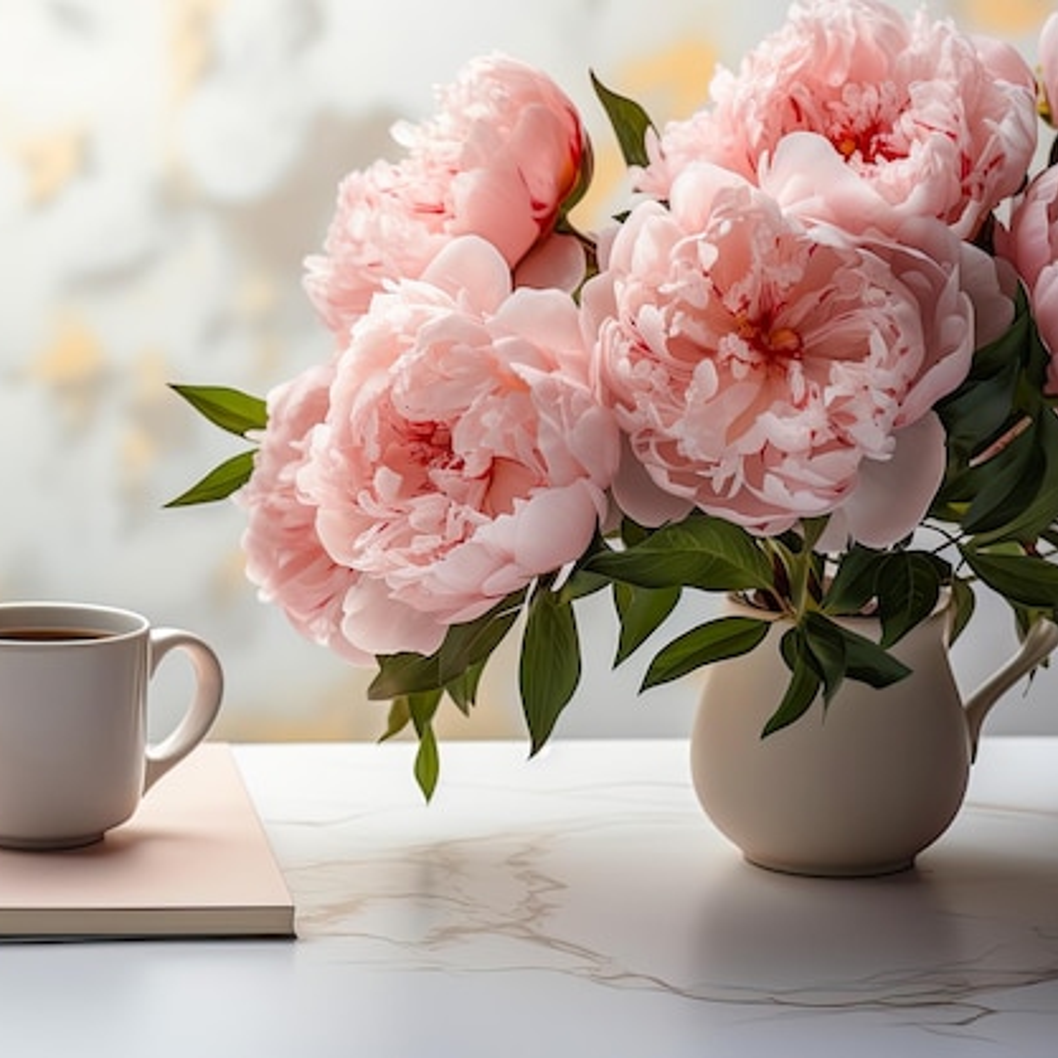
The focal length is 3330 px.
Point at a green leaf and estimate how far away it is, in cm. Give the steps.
Pixel: (691, 559)
Endpoints: (587, 561), (767, 556)
Apparent size = sqrt((767 - 587)^2 + (561 - 556)^2) = 180 px
Real size: about 6.6 cm
Distance from the camera = focal length * real size / apparent size = 3330 * 6.6 / 180 = 122.1 cm
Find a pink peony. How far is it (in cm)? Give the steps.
Pixel: (782, 359)
Endpoints: (584, 318), (955, 384)
Apparent size = sqrt((955 - 584)^2 + (384 - 318)^2) = 377 px
Real size: about 13.5 cm
Distance from the camera = focal length * real size / apparent size = 3330 * 13.5 / 377 = 119.2 cm
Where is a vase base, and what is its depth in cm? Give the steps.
Pixel: (830, 868)
Endpoints: (742, 856), (912, 868)
Apparent size = sqrt((912 - 742)^2 + (868 - 856)^2) = 170 px
Real size: about 6.9 cm
Distance from the camera = focal length * real size / apparent size = 3330 * 6.9 / 170 = 135.2 cm
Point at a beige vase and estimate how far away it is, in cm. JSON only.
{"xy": [843, 754], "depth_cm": 131.8}
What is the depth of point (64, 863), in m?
1.311
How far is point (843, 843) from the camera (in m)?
1.335
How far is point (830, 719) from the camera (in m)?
1.319
